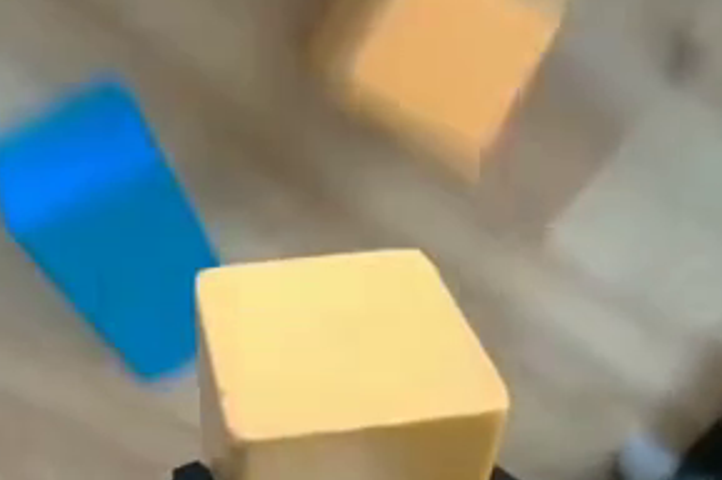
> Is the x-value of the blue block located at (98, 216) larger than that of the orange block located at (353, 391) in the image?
No
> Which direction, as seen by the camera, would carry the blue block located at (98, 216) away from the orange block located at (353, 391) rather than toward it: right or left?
Left
